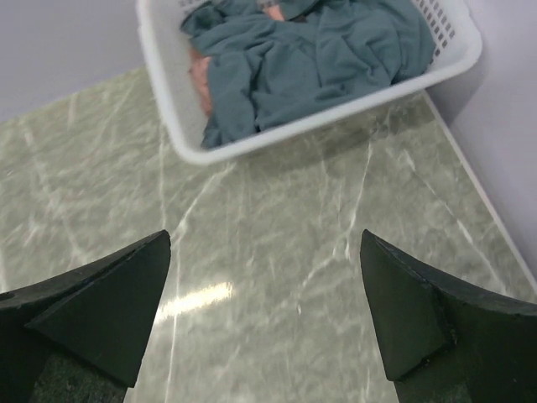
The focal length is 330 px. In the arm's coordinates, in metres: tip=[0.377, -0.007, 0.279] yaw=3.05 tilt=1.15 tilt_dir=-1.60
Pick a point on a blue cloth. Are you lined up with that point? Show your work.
Blue cloth: pixel (278, 71)
Spot straight below the gripper: (302, 273)
Gap right in the image ≈ -0.020 m
Gap up in the image ≈ 0.236 m
Image right, in the arm's axes = (cos(yaw), sin(yaw)) = (cos(3.05), sin(3.05)) = (-0.996, 0.091)
Image up, in the arm's axes = (-sin(yaw), cos(yaw)) = (-0.091, -0.996)
Move = gap right · image right + gap up · image up = -0.020 · (-0.996, 0.091) + 0.236 · (-0.091, -0.996) = (-0.002, -0.237) m
Target = tip + move = (0.377, -0.007) + (-0.002, -0.237) = (0.375, -0.244) m
Length of the move = √((-0.002)² + (-0.237)²) = 0.237 m
Lined up (within 0.02 m)? 0.237 ≥ 0.02, so no
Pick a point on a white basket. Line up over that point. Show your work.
White basket: pixel (457, 38)
Spot straight below the gripper: (302, 273)
Gap right in the image ≈ 0.181 m
Gap up in the image ≈ 0.247 m
Image right, in the arm's axes = (cos(yaw), sin(yaw)) = (cos(3.05), sin(3.05)) = (-0.996, 0.091)
Image up, in the arm's axes = (-sin(yaw), cos(yaw)) = (-0.091, -0.996)
Move = gap right · image right + gap up · image up = 0.181 · (-0.996, 0.091) + 0.247 · (-0.091, -0.996) = (-0.203, -0.230) m
Target = tip + move = (0.377, -0.007) + (-0.203, -0.230) = (0.174, -0.237) m
Length of the move = √((-0.203)² + (-0.230)²) = 0.307 m
Lined up to begin with (within 0.02 m)? 0.307 ≥ 0.02, so no
